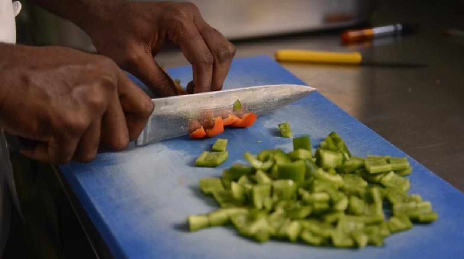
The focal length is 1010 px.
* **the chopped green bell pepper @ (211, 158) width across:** 1.4 centimeters
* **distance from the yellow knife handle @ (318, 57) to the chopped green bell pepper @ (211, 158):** 34.1 centimeters
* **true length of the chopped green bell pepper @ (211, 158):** 3.0 centimeters
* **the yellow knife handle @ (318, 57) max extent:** 10.4 centimeters
